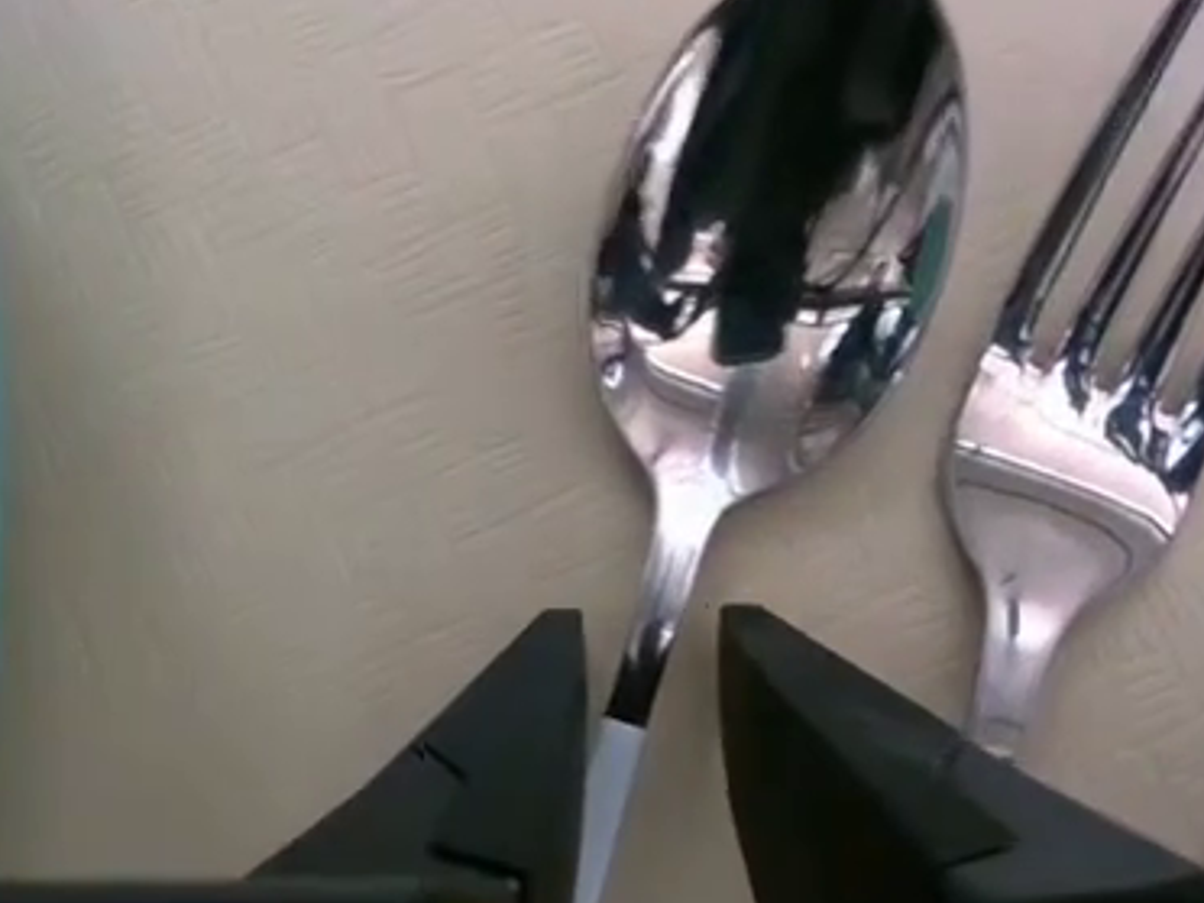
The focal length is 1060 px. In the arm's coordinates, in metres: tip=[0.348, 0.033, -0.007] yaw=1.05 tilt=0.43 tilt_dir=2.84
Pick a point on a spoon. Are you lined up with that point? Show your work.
Spoon: at (758, 218)
Spot straight below the gripper: (674, 669)
Gap right in the picture ≈ 0.009 m
Gap up in the picture ≈ 0.044 m
Picture right, in the arm's axes = (cos(yaw), sin(yaw)) = (cos(1.05), sin(1.05)) = (0.498, 0.867)
Picture up, in the arm's axes = (-sin(yaw), cos(yaw)) = (-0.867, 0.498)
Move = gap right × picture right + gap up × picture up = 0.009 × (0.498, 0.867) + 0.044 × (-0.867, 0.498) = (-0.034, 0.030) m
Goal = tip + move = (0.348, 0.033) + (-0.034, 0.030) = (0.314, 0.063) m
Length of the move = √((-0.034)² + 0.030²) = 0.045 m
Lined up (within 0.02 m)? 0.045 ≥ 0.02, so no
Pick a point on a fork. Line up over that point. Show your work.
Fork: at (1066, 487)
Spot straight below the gripper: (674, 669)
Gap right in the picture ≈ 0.041 m
Gap up in the picture ≈ 0.019 m
Picture right, in the arm's axes = (cos(yaw), sin(yaw)) = (cos(1.05), sin(1.05)) = (0.498, 0.867)
Picture up, in the arm's axes = (-sin(yaw), cos(yaw)) = (-0.867, 0.498)
Move = gap right × picture right + gap up × picture up = 0.041 × (0.498, 0.867) + 0.019 × (-0.867, 0.498) = (0.004, 0.045) m
Goal = tip + move = (0.348, 0.033) + (0.004, 0.045) = (0.352, 0.078) m
Length of the move = √(0.004² + 0.045²) = 0.045 m
Already lined up (within 0.02 m)? 0.045 ≥ 0.02, so no
